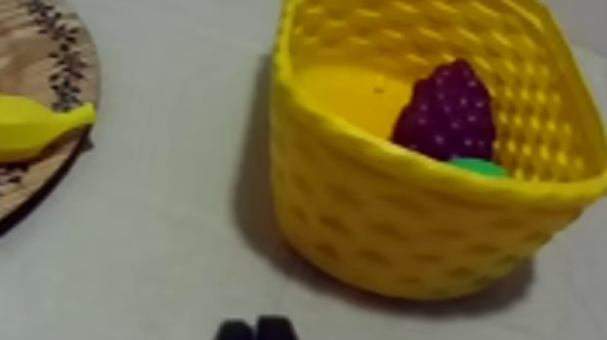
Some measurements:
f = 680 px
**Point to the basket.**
(410,214)

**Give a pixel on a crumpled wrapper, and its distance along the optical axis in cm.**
This image doesn't seem to have a crumpled wrapper in it.

